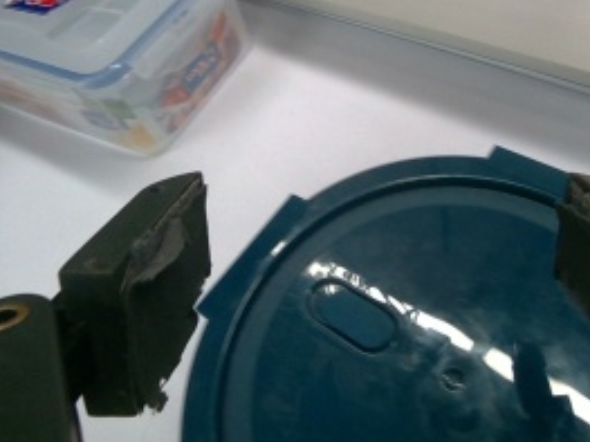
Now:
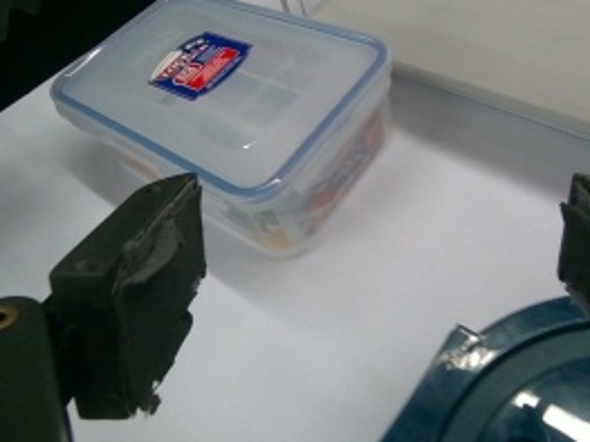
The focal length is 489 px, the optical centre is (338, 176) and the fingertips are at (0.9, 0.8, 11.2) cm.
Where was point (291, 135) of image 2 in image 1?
[132, 30]
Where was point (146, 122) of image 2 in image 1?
[0, 37]
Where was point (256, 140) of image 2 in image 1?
[101, 38]
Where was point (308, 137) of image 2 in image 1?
[147, 29]
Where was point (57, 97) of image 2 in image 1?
out of view
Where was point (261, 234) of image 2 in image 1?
[122, 132]
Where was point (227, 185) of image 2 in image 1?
[72, 73]
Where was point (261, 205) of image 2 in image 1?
[106, 90]
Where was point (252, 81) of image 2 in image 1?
out of view
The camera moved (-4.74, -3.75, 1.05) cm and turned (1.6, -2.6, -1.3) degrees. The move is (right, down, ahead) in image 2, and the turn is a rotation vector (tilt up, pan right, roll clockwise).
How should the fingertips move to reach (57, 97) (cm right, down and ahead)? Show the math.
In image 1: out of view, so can't triangulate
Depth by eye ≈ 29.2 cm
Right of the camera ≈ -17.0 cm
Down from the camera ≈ -4.7 cm
From the fingertips = (right, down, depth) − fingertips = (-17.0, -4.7, 29.2) − (0.9, 0.8, 11.2) = (-17.9, -5.5, 18.0) cm
If I closed now, would that point be between the fingertips? no
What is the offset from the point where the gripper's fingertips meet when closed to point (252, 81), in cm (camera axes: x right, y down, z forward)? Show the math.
In image 1: out of view, so can't triangulate
Depth by eye ≈ 26.2 cm
Right of the camera = (x − centre x) × depth / focal length = (252 − 338) × 26.2 / 489 = -4.6 cm
Down from the camera = (y − centre y) × depth / focal length = (81 − 176) × 26.2 / 489 = -5.1 cm
From the fingertips = (right, down, depth) − fingertips = (-4.6, -5.1, 26.2) − (0.9, 0.8, 11.2) = (-5.5, -5.9, 15.0) cm
If I closed now, would that point be between the fingertips? no
